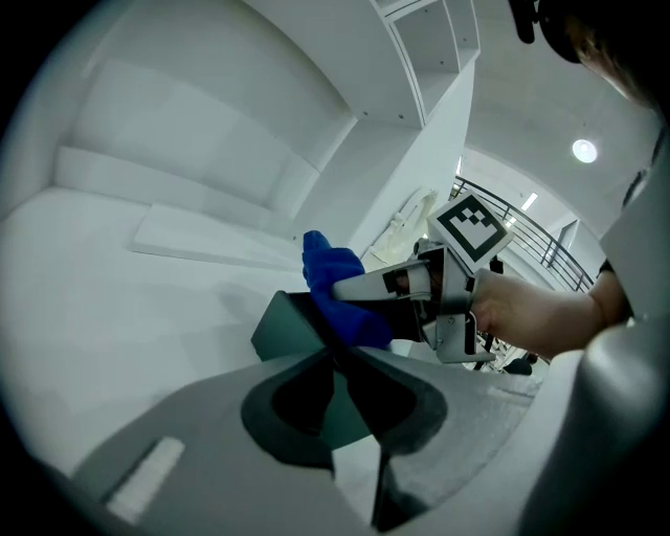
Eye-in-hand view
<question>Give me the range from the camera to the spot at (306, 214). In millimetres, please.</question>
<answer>I'd say 506 mm.</answer>
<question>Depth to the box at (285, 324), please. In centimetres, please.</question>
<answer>Looks like 13.2 cm.</answer>
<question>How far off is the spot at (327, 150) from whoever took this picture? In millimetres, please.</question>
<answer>Roughly 456 mm.</answer>
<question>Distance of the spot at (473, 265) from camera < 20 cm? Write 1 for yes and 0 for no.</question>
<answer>1</answer>
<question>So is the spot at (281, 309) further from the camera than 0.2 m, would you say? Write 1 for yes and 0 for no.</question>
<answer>0</answer>
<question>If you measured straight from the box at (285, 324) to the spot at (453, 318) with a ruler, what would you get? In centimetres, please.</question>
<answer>About 15.4 cm apart.</answer>
